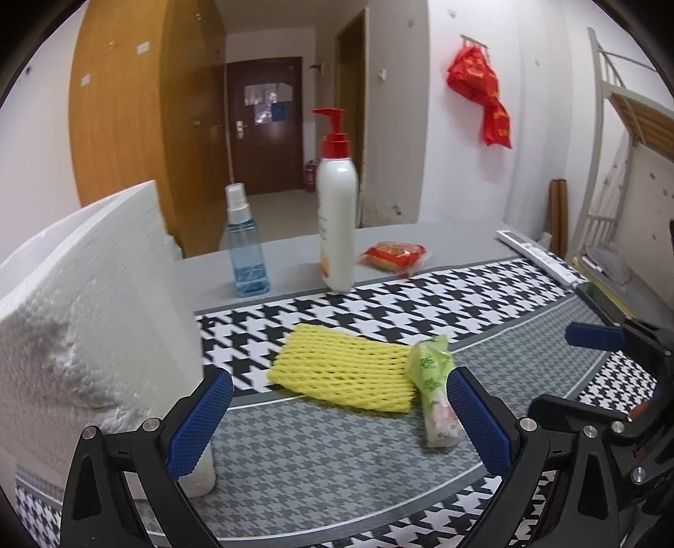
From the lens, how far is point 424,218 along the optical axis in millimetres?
1358

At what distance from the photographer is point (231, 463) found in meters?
0.140

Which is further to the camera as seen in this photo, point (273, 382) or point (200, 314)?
point (200, 314)

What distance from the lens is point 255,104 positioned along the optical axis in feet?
8.758

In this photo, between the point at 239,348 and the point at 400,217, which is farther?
the point at 400,217

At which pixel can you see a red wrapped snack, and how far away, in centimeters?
(396, 257), 32.5 centimeters

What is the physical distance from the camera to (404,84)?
1.091m

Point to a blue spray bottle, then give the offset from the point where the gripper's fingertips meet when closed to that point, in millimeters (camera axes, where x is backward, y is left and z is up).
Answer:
[247, 249], offset (-134, 99, 81)

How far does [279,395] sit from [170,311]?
0.105 meters

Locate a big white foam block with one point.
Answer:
(84, 321)

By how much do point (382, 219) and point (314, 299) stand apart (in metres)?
1.629

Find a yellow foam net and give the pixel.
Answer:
[346,371]

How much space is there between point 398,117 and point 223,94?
2638mm

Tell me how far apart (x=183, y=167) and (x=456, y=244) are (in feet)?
4.864

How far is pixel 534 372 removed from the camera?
0.193 meters

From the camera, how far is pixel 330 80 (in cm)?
210.5

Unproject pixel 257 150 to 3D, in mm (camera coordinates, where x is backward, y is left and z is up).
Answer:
(-3065, 1124, 1964)

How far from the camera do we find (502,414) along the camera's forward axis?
6.9cm

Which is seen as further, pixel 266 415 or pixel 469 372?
pixel 266 415

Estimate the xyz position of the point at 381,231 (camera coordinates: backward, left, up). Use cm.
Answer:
(-44.4, -7.5, 10.8)

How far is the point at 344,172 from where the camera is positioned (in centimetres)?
22.9
